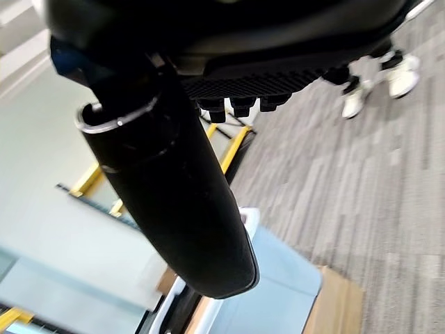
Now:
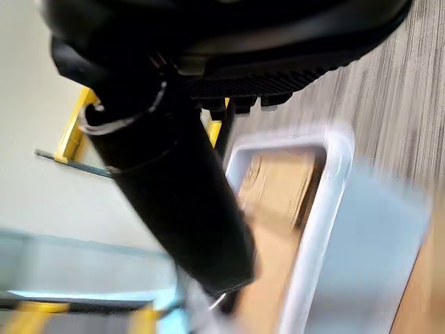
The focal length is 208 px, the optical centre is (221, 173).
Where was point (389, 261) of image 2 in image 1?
[290, 301]
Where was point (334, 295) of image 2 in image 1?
[245, 310]
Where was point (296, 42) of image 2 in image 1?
on the gripper
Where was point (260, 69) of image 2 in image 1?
on the gripper
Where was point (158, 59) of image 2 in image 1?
on the gripper
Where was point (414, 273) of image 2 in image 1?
[313, 317]
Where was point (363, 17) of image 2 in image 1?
on the gripper
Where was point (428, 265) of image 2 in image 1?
[326, 314]
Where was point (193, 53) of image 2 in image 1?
on the gripper
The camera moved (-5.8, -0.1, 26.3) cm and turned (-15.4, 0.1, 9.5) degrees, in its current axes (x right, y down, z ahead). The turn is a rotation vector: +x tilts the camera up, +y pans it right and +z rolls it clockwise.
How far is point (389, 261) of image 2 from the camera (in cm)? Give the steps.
In image 1: (290, 301)
Lens distortion: small
With the camera's turn undone = (290, 301) rotated by (15.4, -0.1, -9.5) degrees = (296, 223)
Parallax in x = 296 - 389 = -93 px
Pixels from centre = 296 - 221 = 75 px
Depth = (focal length · move right - pixels from centre · move ahead) / parallax = (208 · (-5.8) - 75 · 26.3) / (-93) = (-1206.4 - 1972.5) / (-93) = -3178.9 / (-93) = 34.2 cm
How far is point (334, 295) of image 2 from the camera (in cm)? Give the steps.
In image 1: (245, 310)
Lens distortion: small
With the camera's turn undone = (245, 310) rotated by (15.4, -0.1, -9.5) degrees = (257, 236)
Parallax in x = 257 - 334 = -77 px
Pixels from centre = 257 - 221 = 36 px
Depth = (focal length · move right - pixels from centre · move ahead) / parallax = (208 · (-5.8) - 36 · 26.3) / (-77) = (-1206.4 - 946.8) / (-77) = -2153.2 / (-77) = 28.0 cm
